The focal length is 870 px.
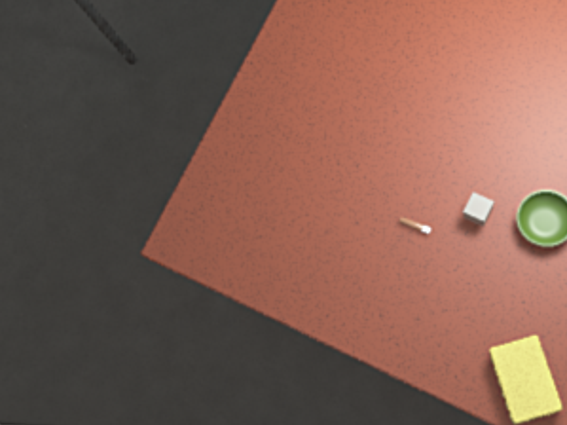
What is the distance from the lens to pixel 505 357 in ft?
4.27

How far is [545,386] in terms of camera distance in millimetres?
1279

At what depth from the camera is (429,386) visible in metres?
1.35

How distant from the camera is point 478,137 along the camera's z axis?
1439mm

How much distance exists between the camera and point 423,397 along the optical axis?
2.08 meters

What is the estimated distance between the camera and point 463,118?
4.768 feet

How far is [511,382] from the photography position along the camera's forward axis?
1.29m

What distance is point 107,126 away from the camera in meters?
2.46
